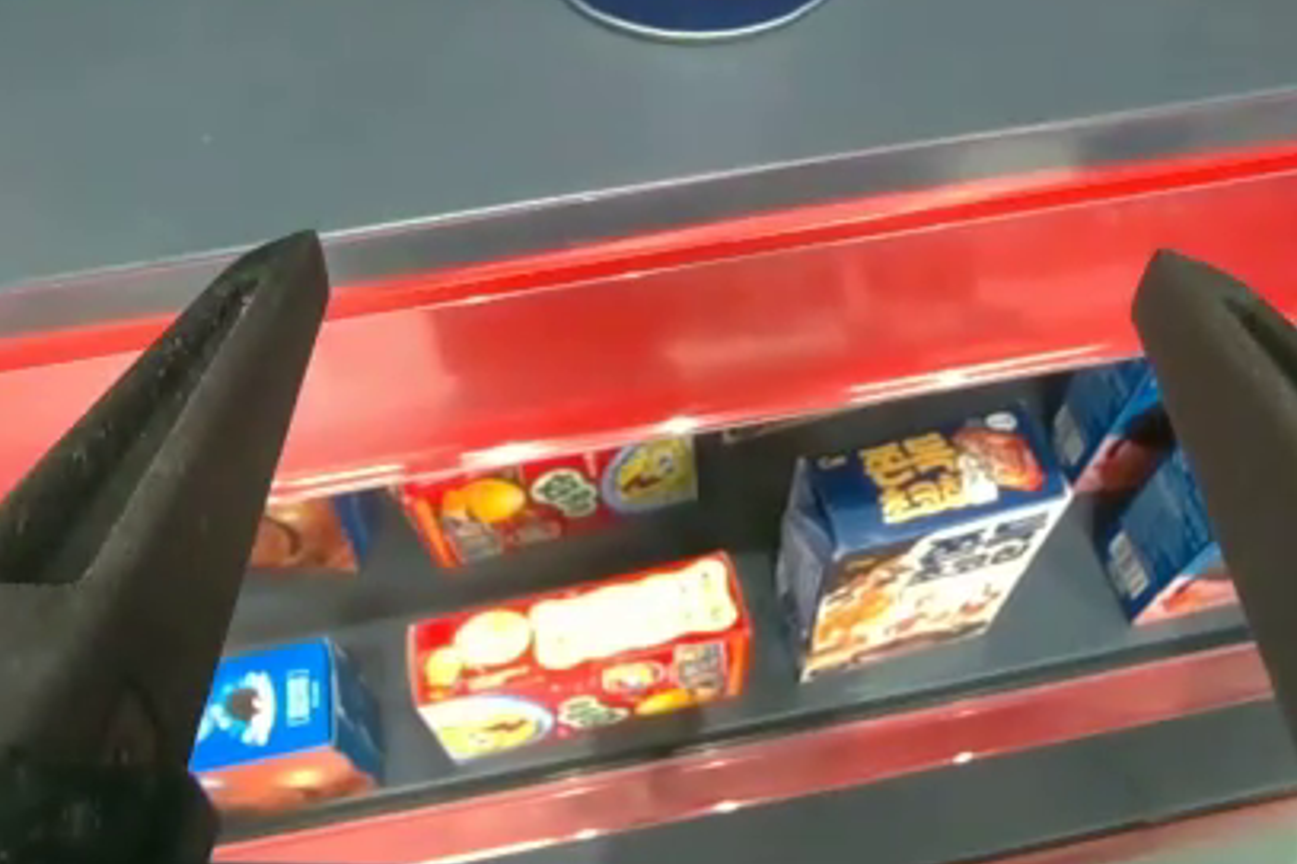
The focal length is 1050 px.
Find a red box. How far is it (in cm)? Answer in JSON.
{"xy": [543, 664], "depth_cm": 45.4}
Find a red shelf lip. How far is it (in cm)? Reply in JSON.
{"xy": [756, 773], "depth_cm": 51.7}
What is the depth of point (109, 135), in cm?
19.7
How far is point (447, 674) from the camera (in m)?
0.453
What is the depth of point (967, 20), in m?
0.209
